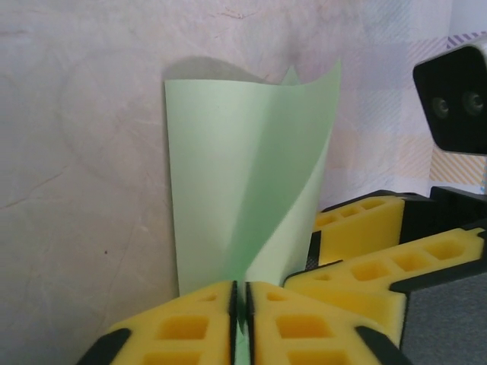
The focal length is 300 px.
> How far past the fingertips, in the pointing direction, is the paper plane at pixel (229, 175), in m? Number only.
0.019
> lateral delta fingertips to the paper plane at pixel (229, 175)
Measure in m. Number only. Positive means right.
-0.004
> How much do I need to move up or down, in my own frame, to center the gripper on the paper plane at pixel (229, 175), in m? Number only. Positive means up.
0.033
